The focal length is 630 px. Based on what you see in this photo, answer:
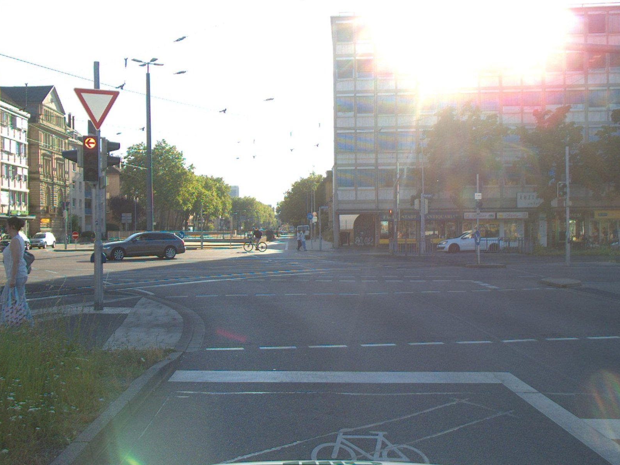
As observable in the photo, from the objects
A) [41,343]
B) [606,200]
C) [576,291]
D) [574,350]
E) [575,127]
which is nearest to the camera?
[41,343]

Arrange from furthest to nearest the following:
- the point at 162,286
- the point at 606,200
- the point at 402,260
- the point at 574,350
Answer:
the point at 606,200 → the point at 402,260 → the point at 162,286 → the point at 574,350

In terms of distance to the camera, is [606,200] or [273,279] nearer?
[273,279]

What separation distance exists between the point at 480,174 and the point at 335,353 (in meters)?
46.7

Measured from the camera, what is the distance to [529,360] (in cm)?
750

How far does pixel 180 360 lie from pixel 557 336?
548cm

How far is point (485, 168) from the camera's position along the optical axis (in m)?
54.7

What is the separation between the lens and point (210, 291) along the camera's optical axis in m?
15.5

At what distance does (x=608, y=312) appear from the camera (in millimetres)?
11800

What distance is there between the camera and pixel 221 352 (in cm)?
787

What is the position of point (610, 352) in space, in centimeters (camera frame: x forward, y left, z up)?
(804, -383, -145)

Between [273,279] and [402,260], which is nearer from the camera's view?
[273,279]

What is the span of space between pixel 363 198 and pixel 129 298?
4252 centimetres

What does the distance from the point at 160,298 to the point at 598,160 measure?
4165cm

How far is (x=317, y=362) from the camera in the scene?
7330 millimetres

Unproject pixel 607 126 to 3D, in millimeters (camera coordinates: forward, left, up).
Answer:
(49711, -23470, 7990)

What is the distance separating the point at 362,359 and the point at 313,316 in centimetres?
363

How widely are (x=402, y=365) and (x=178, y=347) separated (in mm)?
2982

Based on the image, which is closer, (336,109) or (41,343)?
(41,343)

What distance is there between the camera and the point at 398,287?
1672cm

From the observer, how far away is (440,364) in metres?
7.15

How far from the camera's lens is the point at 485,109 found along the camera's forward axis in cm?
5473

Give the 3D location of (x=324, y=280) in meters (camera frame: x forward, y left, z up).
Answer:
(19.00, -0.43, -1.40)
